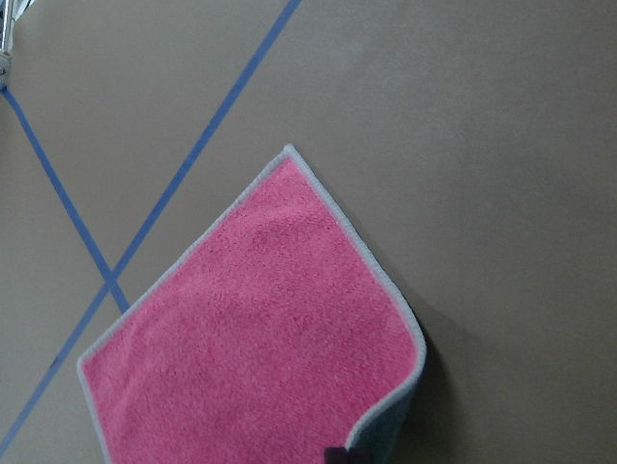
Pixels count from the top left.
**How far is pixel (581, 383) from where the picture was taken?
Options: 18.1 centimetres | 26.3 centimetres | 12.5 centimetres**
18.1 centimetres

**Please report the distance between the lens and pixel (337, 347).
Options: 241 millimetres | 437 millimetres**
241 millimetres

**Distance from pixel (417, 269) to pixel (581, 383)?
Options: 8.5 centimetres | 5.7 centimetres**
8.5 centimetres

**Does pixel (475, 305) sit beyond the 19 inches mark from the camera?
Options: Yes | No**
No

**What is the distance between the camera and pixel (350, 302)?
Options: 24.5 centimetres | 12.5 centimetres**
24.5 centimetres

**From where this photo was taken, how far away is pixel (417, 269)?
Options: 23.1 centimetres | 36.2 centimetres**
23.1 centimetres

